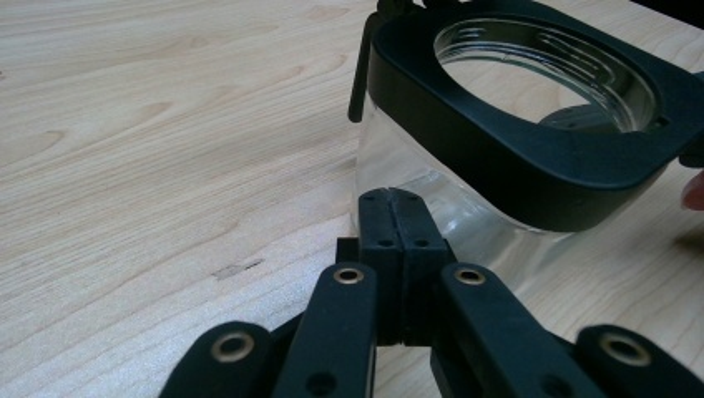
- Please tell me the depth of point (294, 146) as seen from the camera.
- Roughly 31.7 cm.
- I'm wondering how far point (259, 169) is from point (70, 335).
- 15.0 cm
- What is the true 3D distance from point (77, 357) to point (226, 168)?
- Looks like 13.8 cm.
